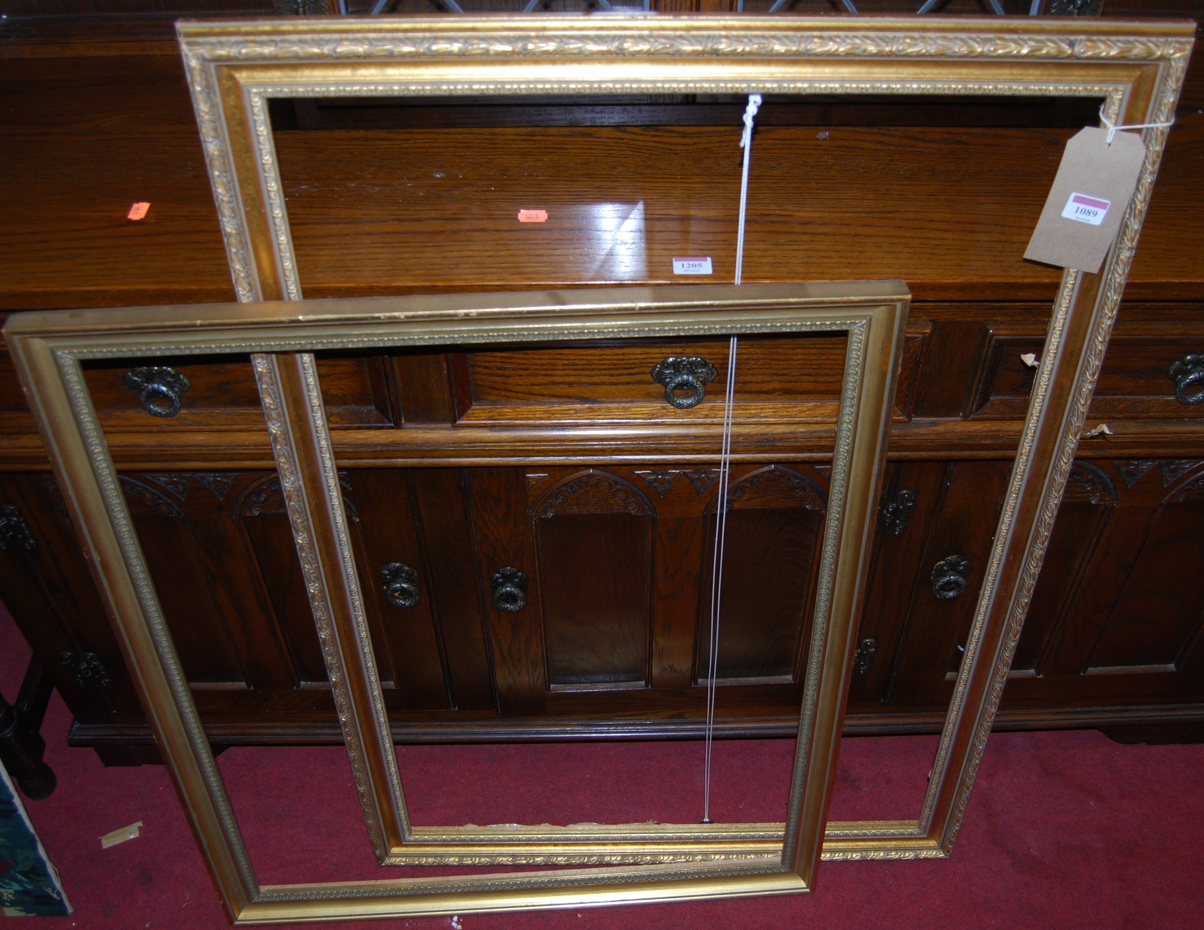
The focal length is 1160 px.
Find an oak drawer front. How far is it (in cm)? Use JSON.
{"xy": [657, 373], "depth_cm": 110.3}
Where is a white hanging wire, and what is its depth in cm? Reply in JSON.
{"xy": [720, 497], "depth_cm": 113.1}
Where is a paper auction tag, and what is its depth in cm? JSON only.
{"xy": [1087, 200], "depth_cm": 95.1}
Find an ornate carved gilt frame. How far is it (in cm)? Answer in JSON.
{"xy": [344, 614], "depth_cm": 114.0}
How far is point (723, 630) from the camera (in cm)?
132.9
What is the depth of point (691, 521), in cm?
123.1
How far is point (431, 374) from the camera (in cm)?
109.3
